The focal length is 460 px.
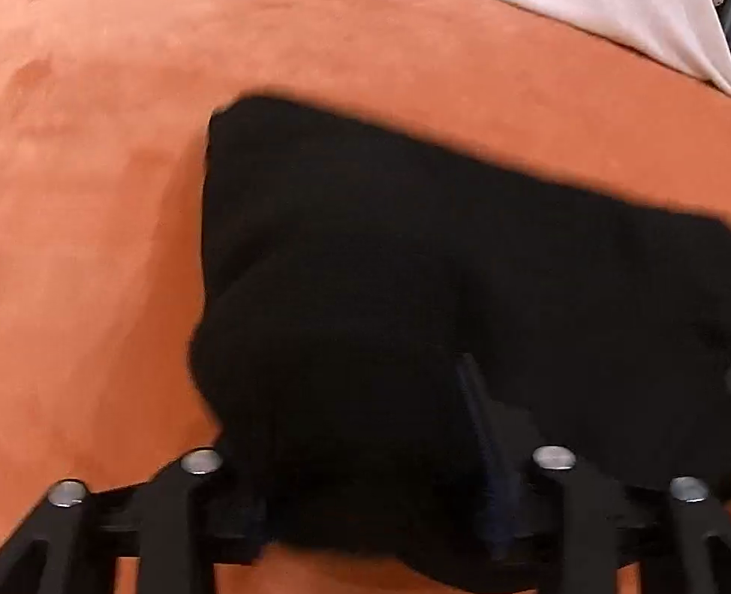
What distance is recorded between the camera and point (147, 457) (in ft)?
0.444

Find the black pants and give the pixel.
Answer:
(447, 241)

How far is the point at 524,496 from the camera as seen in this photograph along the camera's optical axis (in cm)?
7.7

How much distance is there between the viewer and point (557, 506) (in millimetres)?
72

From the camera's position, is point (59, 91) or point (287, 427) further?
point (59, 91)

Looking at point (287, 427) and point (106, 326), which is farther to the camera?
point (106, 326)

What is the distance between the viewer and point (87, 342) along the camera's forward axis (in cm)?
15.1

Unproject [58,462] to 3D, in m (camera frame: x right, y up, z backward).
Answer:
(-0.100, -0.056, -0.124)

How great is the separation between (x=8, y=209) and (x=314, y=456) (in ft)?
0.614

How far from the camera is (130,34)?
0.923 ft

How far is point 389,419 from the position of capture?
10.0cm

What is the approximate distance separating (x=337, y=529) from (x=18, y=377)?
0.408 ft

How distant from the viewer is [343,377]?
0.349 ft

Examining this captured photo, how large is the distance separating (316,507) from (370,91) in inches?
10.91

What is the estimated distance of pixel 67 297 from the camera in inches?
6.21

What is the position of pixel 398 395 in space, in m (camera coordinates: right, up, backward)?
(0.007, -0.022, -0.105)

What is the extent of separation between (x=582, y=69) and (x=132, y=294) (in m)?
0.547

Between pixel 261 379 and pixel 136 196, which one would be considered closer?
pixel 261 379
